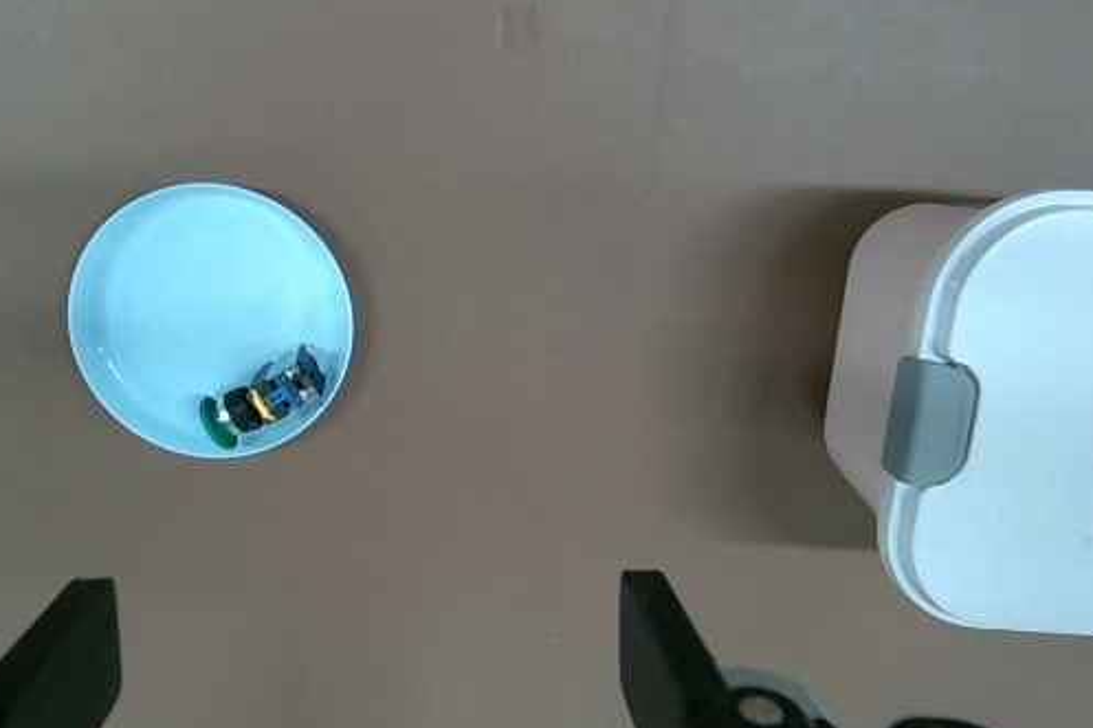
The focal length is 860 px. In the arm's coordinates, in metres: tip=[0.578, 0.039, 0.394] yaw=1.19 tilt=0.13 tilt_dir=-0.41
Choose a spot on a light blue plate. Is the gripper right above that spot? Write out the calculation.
Light blue plate: at (205, 280)
Where the gripper would land: (415, 228)
Error right in the image ~ -0.140 m
Error up in the image ~ -0.032 m
Image right, in the arm's axes = (cos(yaw), sin(yaw)) = (cos(1.19), sin(1.19)) = (0.372, 0.928)
Image up, in the arm's axes = (-sin(yaw), cos(yaw)) = (-0.928, 0.372)
Move = error right * image right + error up * image up = -0.140 * (0.372, 0.928) + (-0.032) * (-0.928, 0.372) = (-0.022, -0.142) m
Target = tip + move = (0.578, 0.039) + (-0.022, -0.142) = (0.556, -0.103) m
Length of the move = sqrt((-0.022)**2 + (-0.142)**2) = 0.144 m
Lined up (within 0.02 m)? 0.144 >= 0.02, so no
